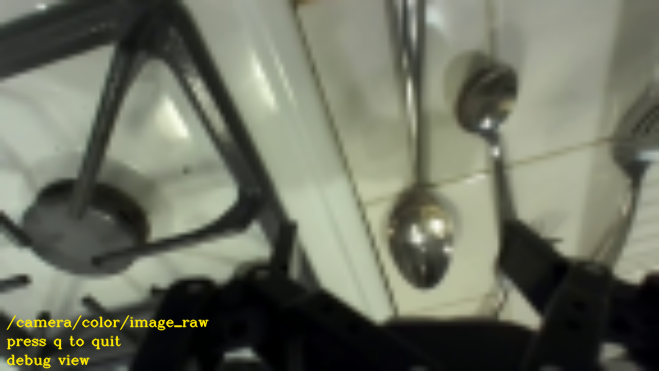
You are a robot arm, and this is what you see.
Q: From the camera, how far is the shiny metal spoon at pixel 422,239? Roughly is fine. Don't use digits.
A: Twenty-two centimetres.
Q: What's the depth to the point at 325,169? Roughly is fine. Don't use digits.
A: Twenty-one centimetres.
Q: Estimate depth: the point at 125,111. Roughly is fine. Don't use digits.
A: Twenty-two centimetres.
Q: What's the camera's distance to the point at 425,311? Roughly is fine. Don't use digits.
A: Twenty-nine centimetres.
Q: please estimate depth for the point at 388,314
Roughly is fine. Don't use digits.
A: Twenty-nine centimetres.
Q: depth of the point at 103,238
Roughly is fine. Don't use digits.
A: Twenty-four centimetres.
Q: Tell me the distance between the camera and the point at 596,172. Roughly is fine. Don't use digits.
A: Twenty-two centimetres.
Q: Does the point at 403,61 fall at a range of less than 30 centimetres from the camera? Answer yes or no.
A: Yes.
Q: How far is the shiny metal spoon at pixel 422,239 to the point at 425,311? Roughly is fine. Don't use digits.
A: Ten centimetres.
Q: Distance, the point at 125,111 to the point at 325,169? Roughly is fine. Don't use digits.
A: Twelve centimetres.
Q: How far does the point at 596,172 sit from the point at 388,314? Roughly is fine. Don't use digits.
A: Seventeen centimetres.
